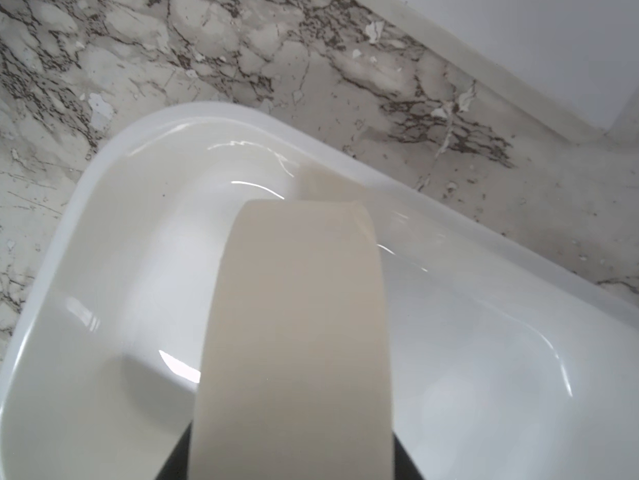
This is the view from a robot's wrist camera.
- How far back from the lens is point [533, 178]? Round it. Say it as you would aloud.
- nineteen centimetres
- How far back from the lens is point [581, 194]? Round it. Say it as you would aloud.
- nineteen centimetres
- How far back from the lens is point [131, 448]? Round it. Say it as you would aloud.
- fifteen centimetres
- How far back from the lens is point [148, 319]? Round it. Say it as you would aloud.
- seventeen centimetres
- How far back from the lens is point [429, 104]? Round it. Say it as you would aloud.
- eighteen centimetres
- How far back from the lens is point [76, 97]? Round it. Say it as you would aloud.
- sixteen centimetres
